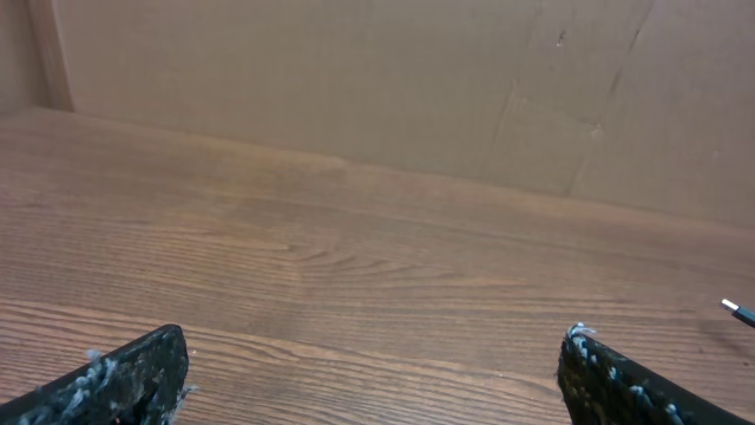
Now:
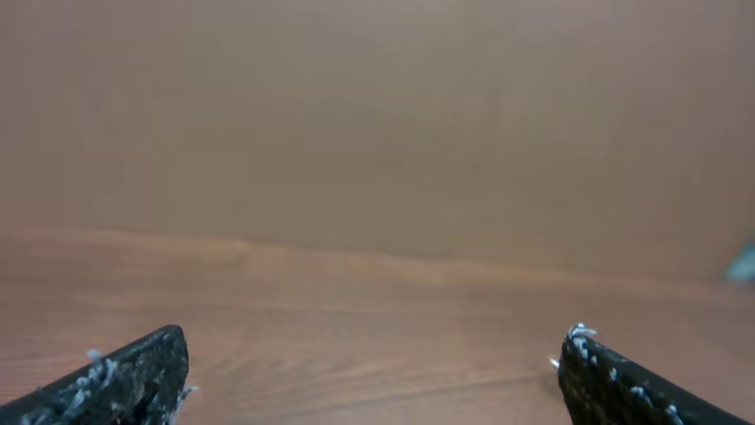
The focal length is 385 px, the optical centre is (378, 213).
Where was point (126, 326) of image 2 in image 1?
[228, 212]
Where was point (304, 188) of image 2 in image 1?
[409, 101]
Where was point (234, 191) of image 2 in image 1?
[335, 102]
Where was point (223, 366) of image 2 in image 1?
[323, 257]
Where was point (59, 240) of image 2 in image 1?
[170, 142]
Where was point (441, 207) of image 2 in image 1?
[563, 132]
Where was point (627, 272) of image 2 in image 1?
out of view
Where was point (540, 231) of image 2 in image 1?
[685, 171]
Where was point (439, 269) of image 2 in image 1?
[554, 204]
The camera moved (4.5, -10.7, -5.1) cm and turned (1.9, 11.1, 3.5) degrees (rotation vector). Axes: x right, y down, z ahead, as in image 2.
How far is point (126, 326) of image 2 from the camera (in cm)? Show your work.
Same point in image 1: (228, 212)
Lens distortion: small
With the camera's turn undone = (228, 212) rotated by (-1.9, -11.1, -3.5) degrees = (134, 238)
Disparity in y = 238 - 326 = -88 px
Pixels from centre = 238 - 213 = 25 px
Depth = (focal length × move down - pixels from centre × move ahead) / disparity = (385 × (-10.7) - 25 × (-5.1)) / (-88) = (-4119.5 - (-127.5)) / (-88) = -3992 / (-88) = 45.4 cm
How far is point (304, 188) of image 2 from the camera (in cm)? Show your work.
Same point in image 1: (409, 101)
Lens distortion: small
With the camera's turn undone = (409, 101) rotated by (-1.9, -11.1, -3.5) degrees = (328, 115)
Disparity in y = 115 - 188 = -73 px
Pixels from centre = 115 - 213 = -98 px
Depth = (focal length × move down - pixels from centre × move ahead) / disparity = (385 × (-10.7) - (-98) × (-5.1)) / (-73) = (-4119.5 - 499.8) / (-73) = -4619.3 / (-73) = 63.3 cm
